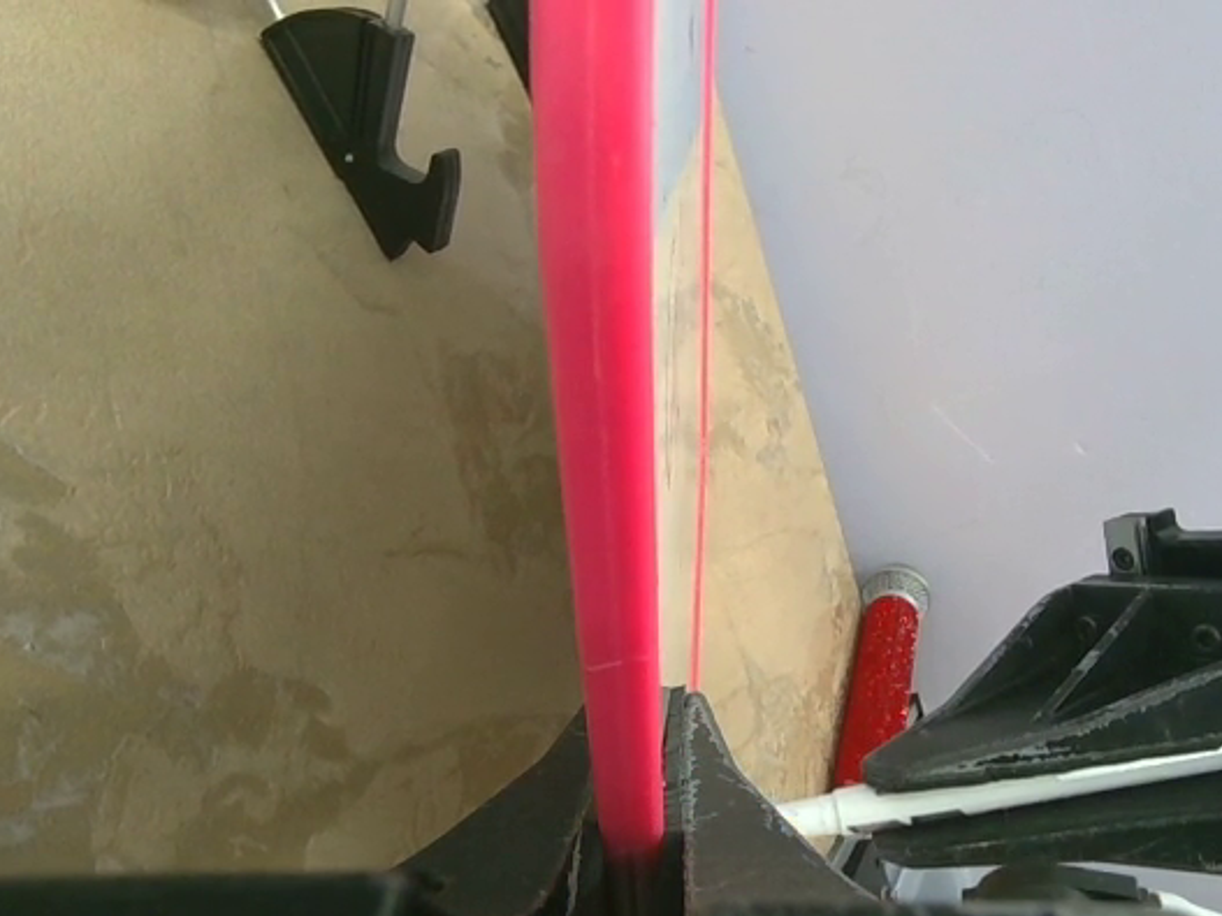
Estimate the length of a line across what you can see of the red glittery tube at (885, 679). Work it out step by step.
Physical size ≈ 4.2 cm
Edge pixels: (851, 674), (913, 684)
Size in the image = √((913 − 851)² + (684 − 674)²) = 63 px
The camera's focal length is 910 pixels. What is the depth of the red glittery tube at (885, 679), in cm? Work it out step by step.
Depth = focal length × physical size / size in the image = 910 × 4.2 / 63 = 60.7 cm
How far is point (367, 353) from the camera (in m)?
0.277
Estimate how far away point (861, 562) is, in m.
0.709
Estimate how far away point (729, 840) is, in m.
0.087
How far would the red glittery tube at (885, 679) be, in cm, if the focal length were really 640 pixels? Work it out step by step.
Depth = focal length × physical size / size in the image = 640 × 4.2 / 63 = 42.7 cm
